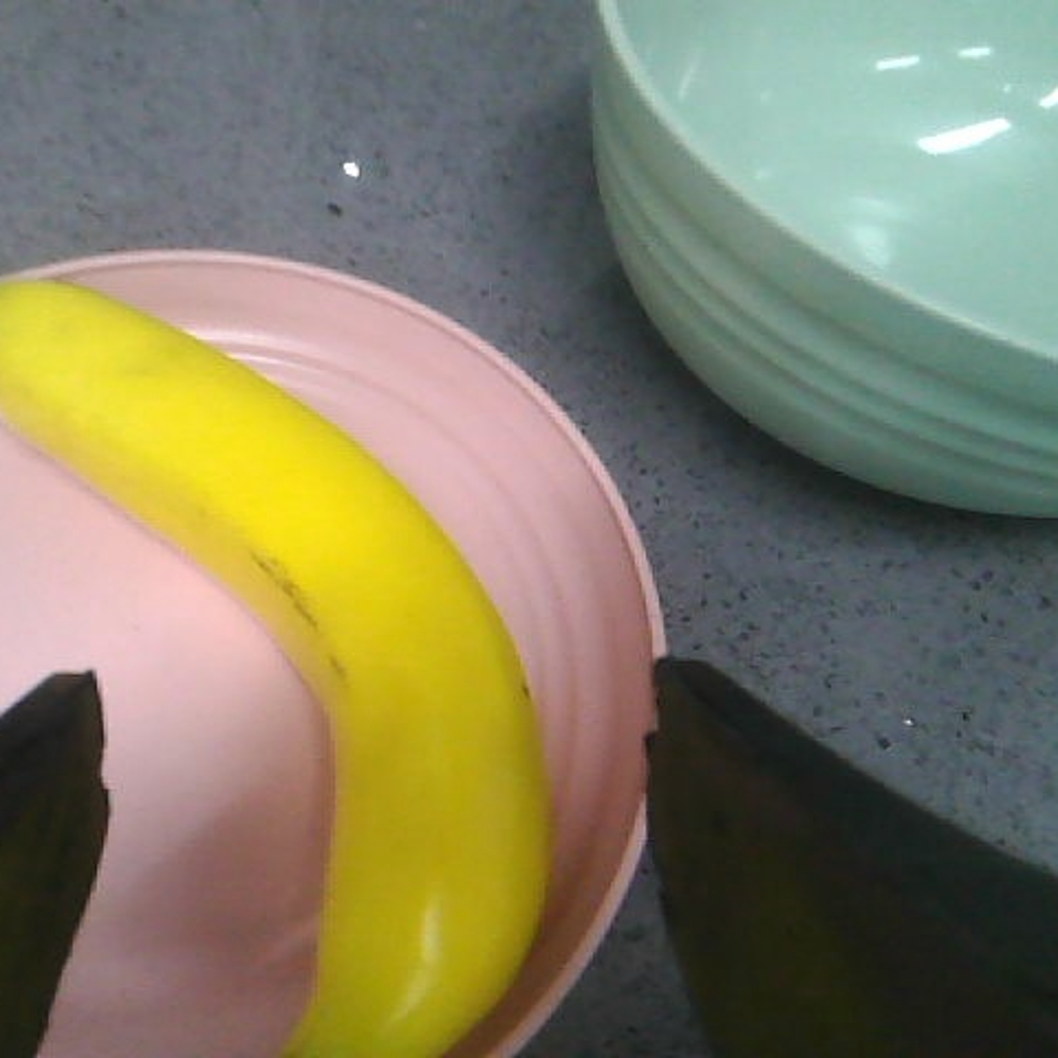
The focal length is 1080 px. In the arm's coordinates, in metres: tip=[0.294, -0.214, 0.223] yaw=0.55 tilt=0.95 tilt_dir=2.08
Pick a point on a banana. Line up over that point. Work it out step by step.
Banana: at (199, 446)
Spot straight below the gripper: (330, 928)
Gap right in the image ≈ -0.028 m
Gap up in the image ≈ 0.082 m
Image right, in the arm's axes = (cos(yaw), sin(yaw)) = (cos(0.55), sin(0.55)) = (0.853, 0.523)
Image up, in the arm's axes = (-sin(yaw), cos(yaw)) = (-0.523, 0.853)
Move = gap right × image right + gap up × image up = -0.028 × (0.853, 0.523) + 0.082 × (-0.523, 0.853) = (-0.067, 0.055) m
Target = tip + move = (0.294, -0.214) + (-0.067, 0.055) = (0.227, -0.159) m
Distance to move = √((-0.067)² + 0.055²) = 0.087 m
Lined up before moving (within 0.02 m)? 0.087 ≥ 0.02, so no
